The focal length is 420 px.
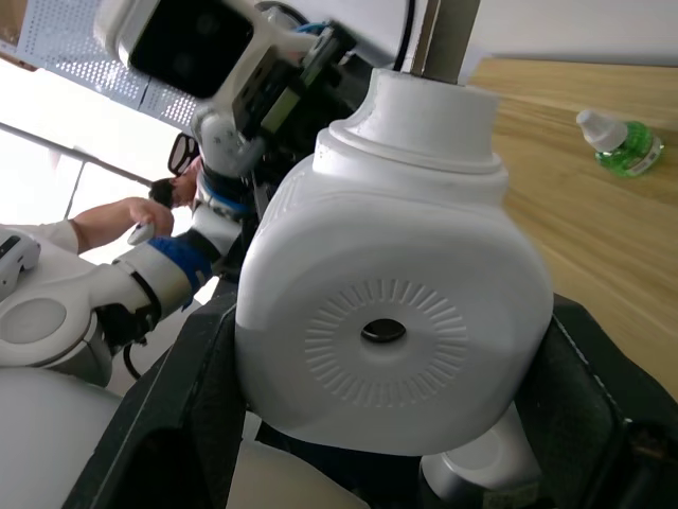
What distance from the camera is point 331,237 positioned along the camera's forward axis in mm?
66

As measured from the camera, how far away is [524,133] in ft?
1.58

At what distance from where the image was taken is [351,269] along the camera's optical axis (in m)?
0.07

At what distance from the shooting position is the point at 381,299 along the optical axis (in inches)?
2.83

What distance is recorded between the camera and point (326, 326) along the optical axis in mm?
74

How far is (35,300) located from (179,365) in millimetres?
261

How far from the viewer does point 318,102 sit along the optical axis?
0.614ft

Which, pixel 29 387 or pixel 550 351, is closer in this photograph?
pixel 550 351

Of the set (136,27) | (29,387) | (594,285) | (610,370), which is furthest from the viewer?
(594,285)

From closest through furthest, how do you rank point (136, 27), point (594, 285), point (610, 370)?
point (610, 370) < point (136, 27) < point (594, 285)

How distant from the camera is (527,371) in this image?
0.08m

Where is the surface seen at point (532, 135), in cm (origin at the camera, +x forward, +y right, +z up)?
(46.8, 21.8, 13.3)

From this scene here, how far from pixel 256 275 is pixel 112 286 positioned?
0.27 m

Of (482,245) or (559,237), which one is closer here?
(482,245)

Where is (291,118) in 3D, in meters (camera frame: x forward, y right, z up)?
(0.185, -0.022, 0.060)

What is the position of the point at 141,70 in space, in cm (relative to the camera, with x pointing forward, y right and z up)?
(14.8, -7.2, 6.5)

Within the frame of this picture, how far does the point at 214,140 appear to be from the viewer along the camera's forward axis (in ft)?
0.96

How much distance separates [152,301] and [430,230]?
0.29 m

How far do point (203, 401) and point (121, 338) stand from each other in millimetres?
267

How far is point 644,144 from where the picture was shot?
1.088 ft
